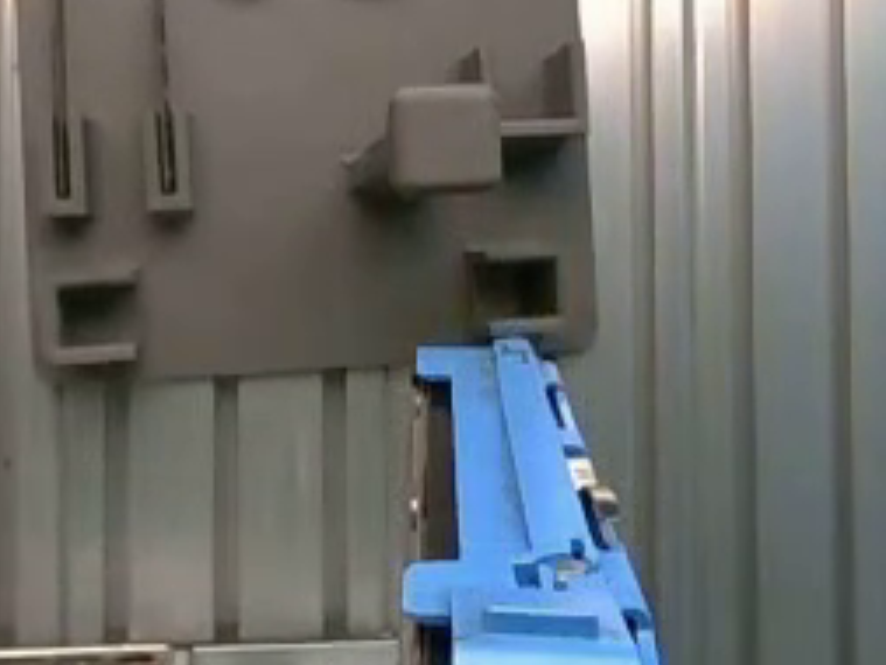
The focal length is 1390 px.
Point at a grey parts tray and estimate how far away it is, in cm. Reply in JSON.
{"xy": [299, 57], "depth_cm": 51.3}
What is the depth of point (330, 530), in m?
0.515
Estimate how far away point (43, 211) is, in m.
0.478
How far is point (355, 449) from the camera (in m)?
0.518
